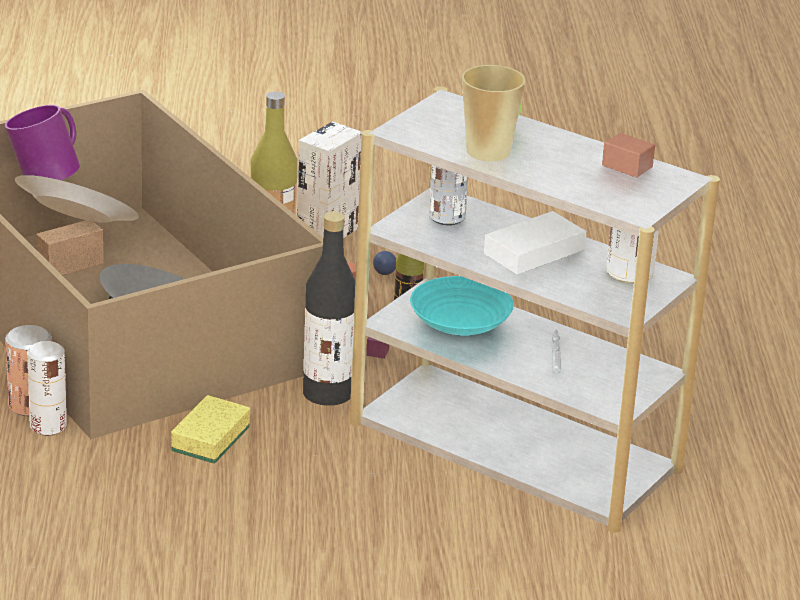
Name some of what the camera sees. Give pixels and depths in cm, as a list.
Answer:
- sponge (210, 429): 348.5 cm
- cup (491, 110): 323.6 cm

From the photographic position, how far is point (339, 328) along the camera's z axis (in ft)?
11.659

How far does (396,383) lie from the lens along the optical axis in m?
3.681

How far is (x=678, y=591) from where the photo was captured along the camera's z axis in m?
3.260

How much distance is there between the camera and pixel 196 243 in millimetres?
3971

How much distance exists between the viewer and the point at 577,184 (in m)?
3.238

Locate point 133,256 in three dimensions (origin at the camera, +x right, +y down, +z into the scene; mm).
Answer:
(-438, -72, 3976)

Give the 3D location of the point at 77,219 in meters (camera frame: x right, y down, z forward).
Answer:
(-0.541, -0.135, 4.059)

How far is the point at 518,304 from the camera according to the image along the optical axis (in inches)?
153.69

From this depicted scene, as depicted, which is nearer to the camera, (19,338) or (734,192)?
(19,338)

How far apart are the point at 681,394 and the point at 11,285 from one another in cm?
101.6

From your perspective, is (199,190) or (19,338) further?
(199,190)

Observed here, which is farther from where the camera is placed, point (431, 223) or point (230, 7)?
point (230, 7)

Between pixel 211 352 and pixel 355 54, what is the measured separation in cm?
128.9

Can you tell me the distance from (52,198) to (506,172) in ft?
2.978

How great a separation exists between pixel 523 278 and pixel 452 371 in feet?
1.403

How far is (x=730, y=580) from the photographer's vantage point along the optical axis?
328.6 cm

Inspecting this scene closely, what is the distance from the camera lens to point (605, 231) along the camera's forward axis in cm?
413.1
